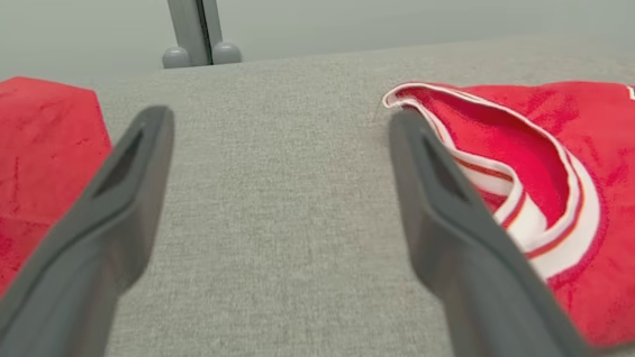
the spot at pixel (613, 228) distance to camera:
25.2 centimeters.
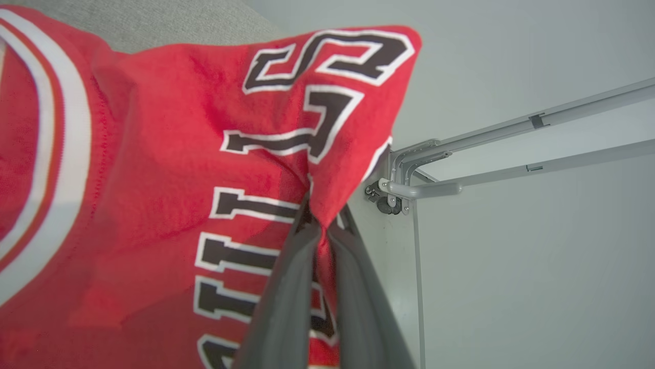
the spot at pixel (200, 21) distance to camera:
20.7 centimeters.
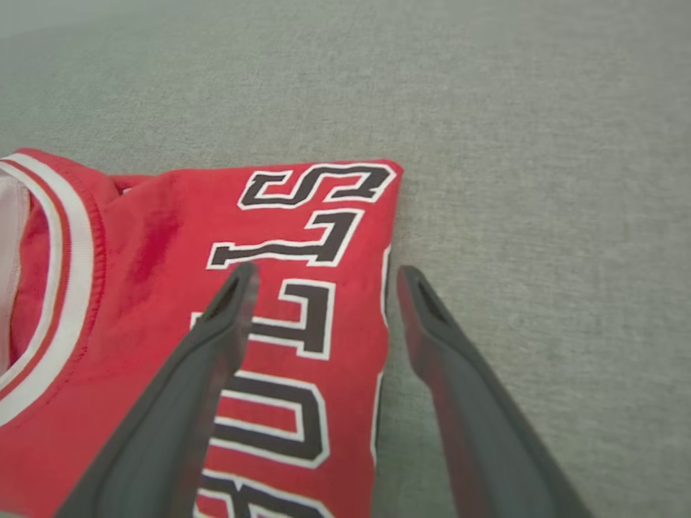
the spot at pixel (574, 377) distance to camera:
12.8 centimeters.
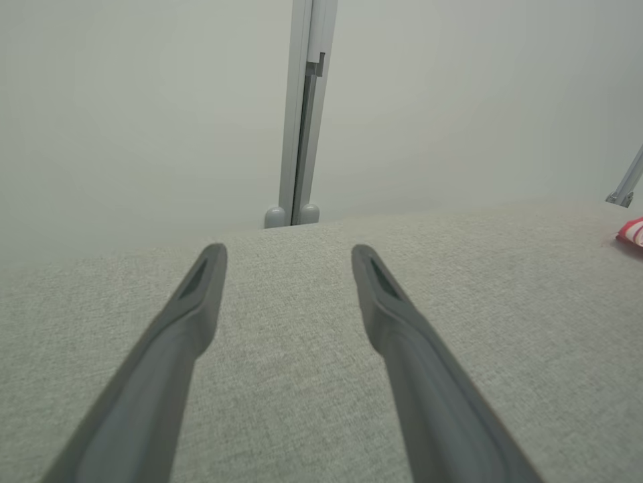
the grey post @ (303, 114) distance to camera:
55.6 centimeters.
